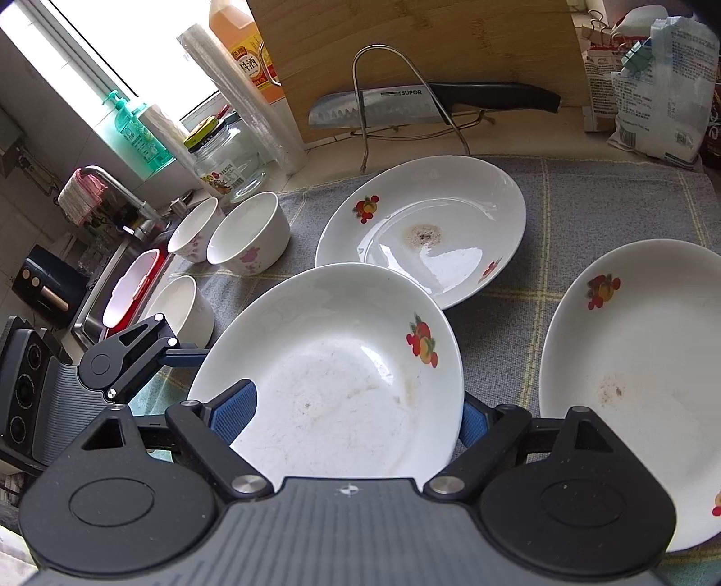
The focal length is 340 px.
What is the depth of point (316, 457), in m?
0.156
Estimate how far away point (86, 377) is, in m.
0.190
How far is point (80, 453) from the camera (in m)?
0.052
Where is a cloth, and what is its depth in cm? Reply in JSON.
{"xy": [584, 208], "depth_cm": 22.2}
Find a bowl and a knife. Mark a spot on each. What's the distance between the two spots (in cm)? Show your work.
Bowl: at (251, 244), depth ≈ 33.6 cm
Knife: at (401, 104), depth ≈ 30.9 cm
Gap across the image ≈ 21.9 cm
Depth gap = 33.6 − 30.9 = 2.7 cm
Straight-line distance = √(gap across the image² + depth gap²) = √(21.9² + 2.7²) = 22.1 cm
